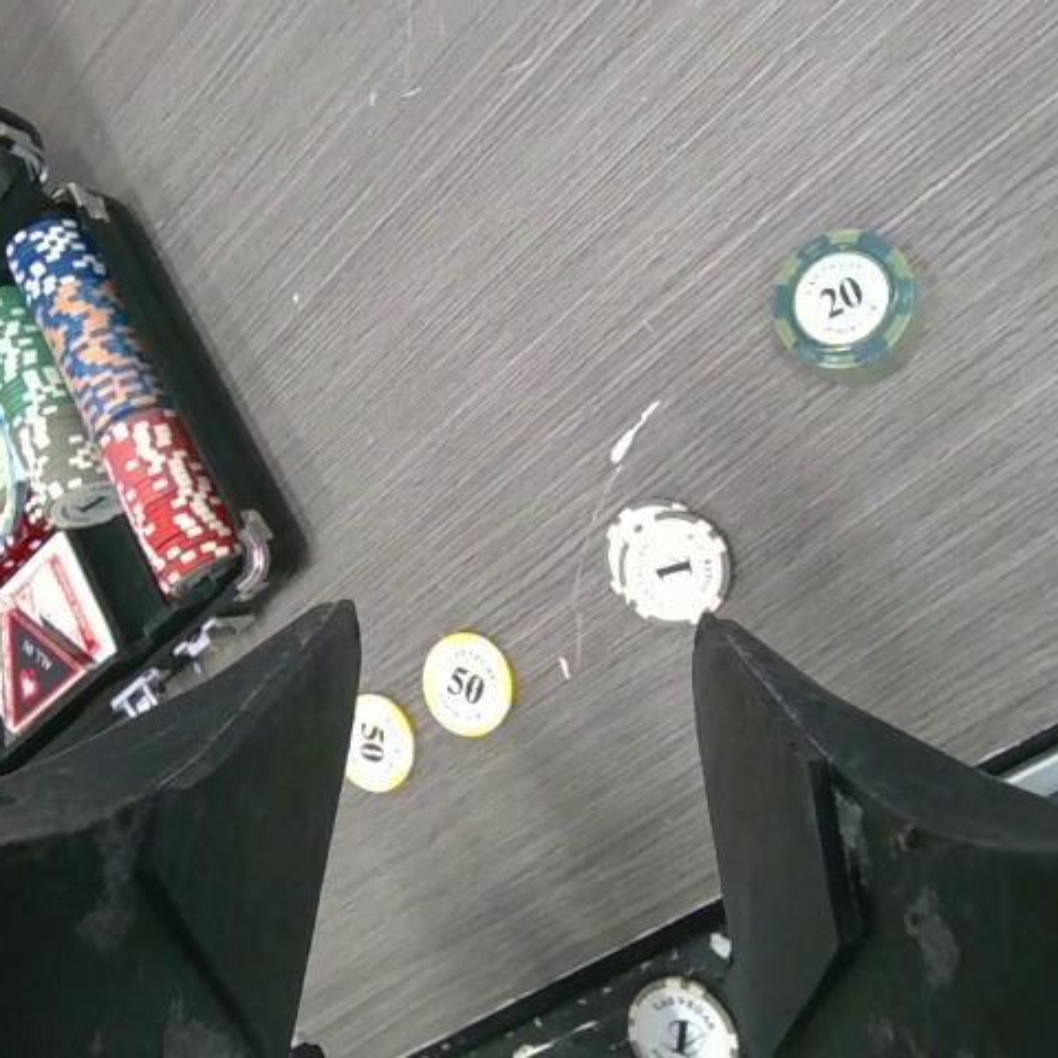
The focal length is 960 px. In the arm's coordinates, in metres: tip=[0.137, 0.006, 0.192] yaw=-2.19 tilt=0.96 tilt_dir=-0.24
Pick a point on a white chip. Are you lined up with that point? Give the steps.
White chip: at (380, 754)
Going straight down, the gripper lands at: (794, 574)
Error right in the picture: about -0.165 m
Error up in the picture: about -0.079 m
Picture right, in the arm's axes = (cos(yaw), sin(yaw)) = (cos(-2.19), sin(-2.19)) = (-0.580, -0.814)
Picture up, in the arm's axes = (-sin(yaw), cos(yaw)) = (0.814, -0.580)
Move = error right * picture right + error up * picture up = -0.165 * (-0.580, -0.814) + (-0.079) * (0.814, -0.580) = (0.031, 0.180) m
Goal = tip + move = (0.137, 0.006) + (0.031, 0.180) = (0.168, 0.186) m
Length of the move = sqrt(0.031^2 + 0.180^2) = 0.183 m
Lined up (within 0.02 m)? 0.183 >= 0.02, so no
